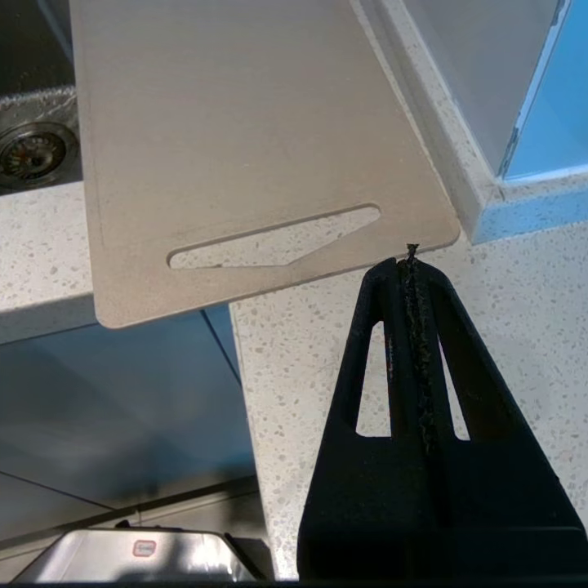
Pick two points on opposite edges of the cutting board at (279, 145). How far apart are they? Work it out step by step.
Real size ≈ 26.5 cm
Endpoints: (83, 164), (414, 133)
Size in the image = √((414 - 83)² + (164 - 133)²) = 332 px
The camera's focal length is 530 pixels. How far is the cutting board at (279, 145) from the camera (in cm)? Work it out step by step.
Depth = focal length × real size / size in the image = 530 × 26.5 / 332 = 42.3 cm
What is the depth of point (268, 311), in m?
0.360
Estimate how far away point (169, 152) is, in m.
0.422
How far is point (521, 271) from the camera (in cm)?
38.2
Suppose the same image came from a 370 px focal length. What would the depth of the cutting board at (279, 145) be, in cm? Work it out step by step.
Depth = focal length × real size / size in the image = 370 × 26.5 / 332 = 29.5 cm
